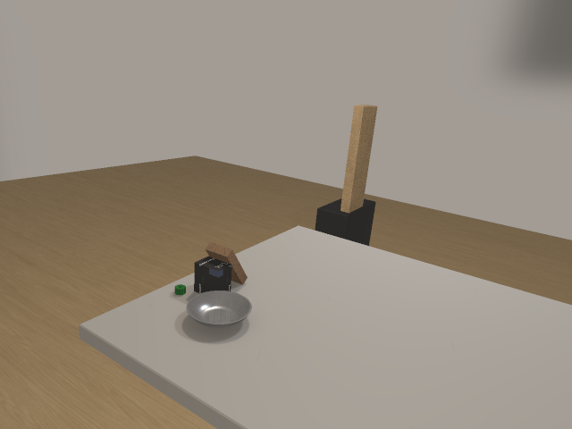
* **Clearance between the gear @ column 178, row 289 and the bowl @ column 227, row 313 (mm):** 56 millimetres
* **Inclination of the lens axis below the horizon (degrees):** 18 deg
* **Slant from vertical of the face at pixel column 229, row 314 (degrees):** 88 deg
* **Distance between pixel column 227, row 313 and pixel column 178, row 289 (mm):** 121 millimetres
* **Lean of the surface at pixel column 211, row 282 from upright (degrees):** 0 deg
